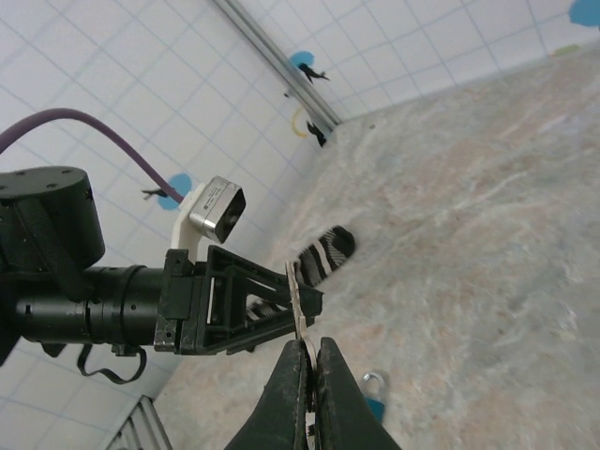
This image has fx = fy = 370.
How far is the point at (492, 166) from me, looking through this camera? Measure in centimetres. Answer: around 44.7 centimetres
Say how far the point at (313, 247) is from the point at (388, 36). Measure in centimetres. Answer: around 39.6 centimetres
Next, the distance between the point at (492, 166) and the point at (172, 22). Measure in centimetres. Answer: around 65.0 centimetres
